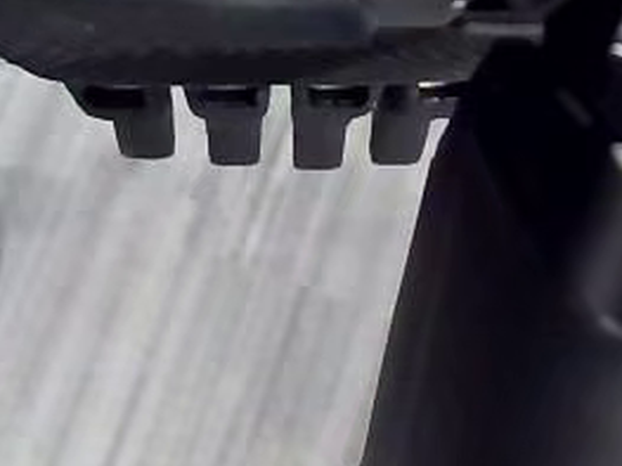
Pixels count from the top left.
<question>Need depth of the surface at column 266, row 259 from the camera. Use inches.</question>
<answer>about 29.9 in</answer>
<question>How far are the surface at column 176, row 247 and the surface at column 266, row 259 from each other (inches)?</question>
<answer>about 4.1 in</answer>
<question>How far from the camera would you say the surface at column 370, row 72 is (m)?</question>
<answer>about 0.087 m</answer>
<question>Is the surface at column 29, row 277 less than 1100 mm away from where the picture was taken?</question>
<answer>yes</answer>
